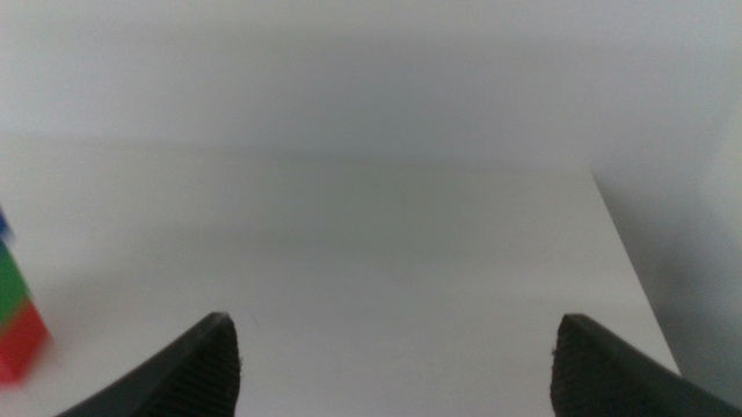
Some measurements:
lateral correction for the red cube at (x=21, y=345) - Left.
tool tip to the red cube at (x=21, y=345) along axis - 22.9cm.
